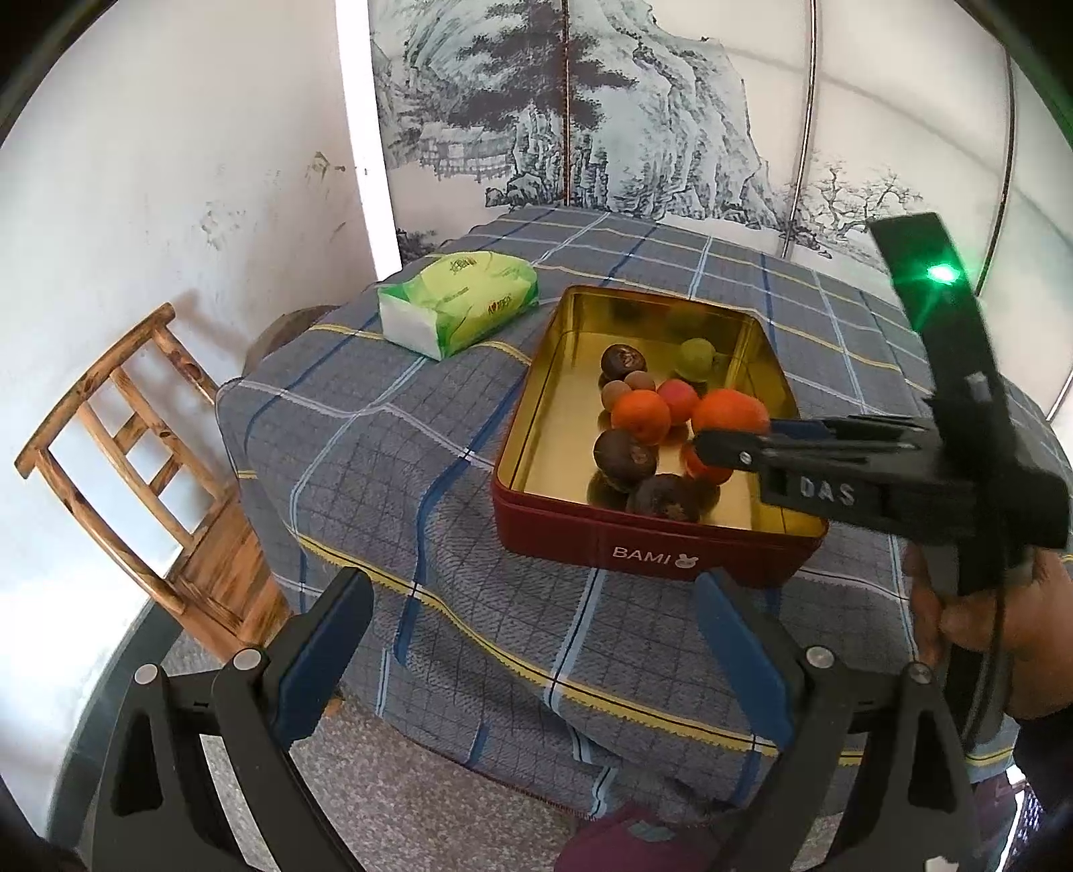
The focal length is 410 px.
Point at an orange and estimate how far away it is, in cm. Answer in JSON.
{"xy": [638, 413], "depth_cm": 25.0}
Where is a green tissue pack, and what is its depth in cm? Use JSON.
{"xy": [467, 295], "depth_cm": 33.4}
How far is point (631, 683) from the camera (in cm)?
16.6
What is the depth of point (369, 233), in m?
1.001
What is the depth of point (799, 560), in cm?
17.4
